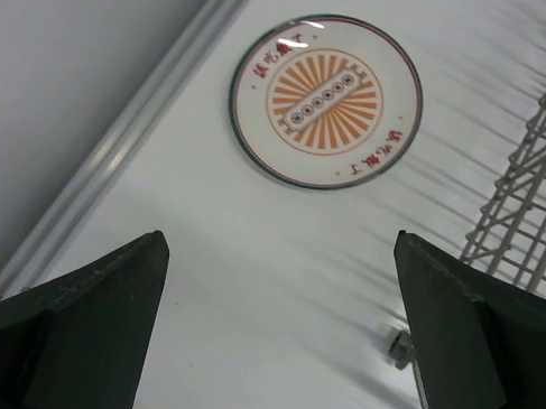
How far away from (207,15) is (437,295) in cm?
52.5

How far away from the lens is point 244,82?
47.3 centimetres

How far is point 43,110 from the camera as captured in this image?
0.49 m

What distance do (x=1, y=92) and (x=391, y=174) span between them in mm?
391

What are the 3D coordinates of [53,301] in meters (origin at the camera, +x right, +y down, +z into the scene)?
(-0.044, 0.020, 0.091)

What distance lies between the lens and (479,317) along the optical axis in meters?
0.08

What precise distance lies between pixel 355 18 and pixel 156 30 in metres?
0.26

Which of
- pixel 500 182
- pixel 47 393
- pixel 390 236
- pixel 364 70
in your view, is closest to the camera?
pixel 47 393

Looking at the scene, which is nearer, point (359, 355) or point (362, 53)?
point (359, 355)

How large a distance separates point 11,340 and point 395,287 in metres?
0.38

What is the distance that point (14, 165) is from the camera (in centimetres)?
49.4

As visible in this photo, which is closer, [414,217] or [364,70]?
[414,217]

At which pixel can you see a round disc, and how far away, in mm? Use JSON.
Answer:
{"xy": [326, 101], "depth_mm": 464}

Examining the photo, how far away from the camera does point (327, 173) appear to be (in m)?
0.44

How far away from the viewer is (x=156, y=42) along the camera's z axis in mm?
577

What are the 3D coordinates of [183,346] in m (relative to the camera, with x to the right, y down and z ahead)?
(-0.084, 0.134, 0.423)

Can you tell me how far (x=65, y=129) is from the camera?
0.53 meters

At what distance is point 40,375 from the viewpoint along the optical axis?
0.08m
